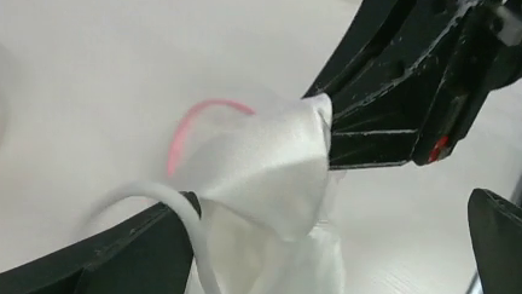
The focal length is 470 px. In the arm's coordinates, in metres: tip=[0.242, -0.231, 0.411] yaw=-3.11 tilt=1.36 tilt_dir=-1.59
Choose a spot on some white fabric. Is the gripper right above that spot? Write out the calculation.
White fabric: pixel (259, 178)
Going straight down, the gripper lands at: (306, 247)
Gap right in the picture ≈ -0.022 m
Gap up in the picture ≈ 0.018 m
Picture right, in the arm's axes = (cos(yaw), sin(yaw)) = (cos(-3.11), sin(-3.11)) = (-1.000, -0.032)
Picture up, in the arm's axes = (-sin(yaw), cos(yaw)) = (0.032, -1.000)
Move = gap right × picture right + gap up × picture up = -0.022 × (-1.000, -0.032) + 0.018 × (0.032, -1.000) = (0.023, -0.017) m
New position = tip + move = (0.242, -0.231) + (0.023, -0.017) = (0.265, -0.248) m
Length of the move = √(0.023² + (-0.017)²) = 0.029 m
Lined up (within 0.02 m)? 0.029 ≥ 0.02, so no
